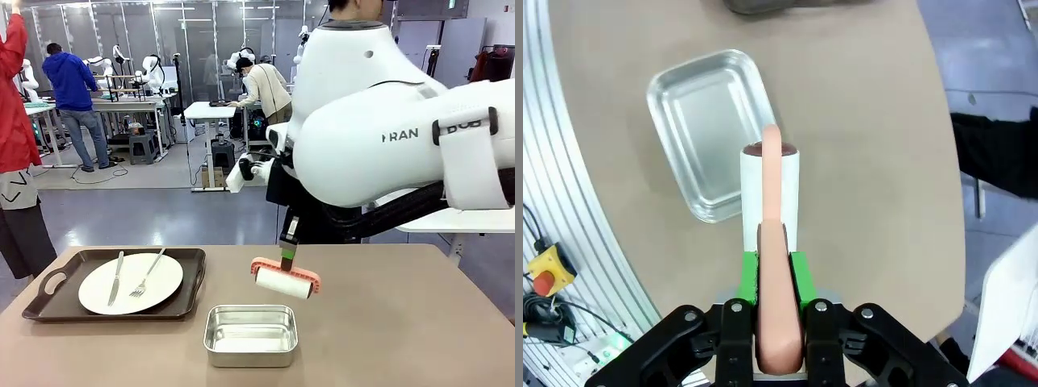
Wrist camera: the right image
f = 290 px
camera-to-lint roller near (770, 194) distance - 18.3 centimetres
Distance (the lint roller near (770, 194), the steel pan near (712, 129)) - 21.8 centimetres
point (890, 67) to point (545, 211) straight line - 67.8 centimetres
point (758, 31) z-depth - 35.3 centimetres
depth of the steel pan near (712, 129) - 36.6 centimetres
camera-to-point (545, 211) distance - 43.7 centimetres
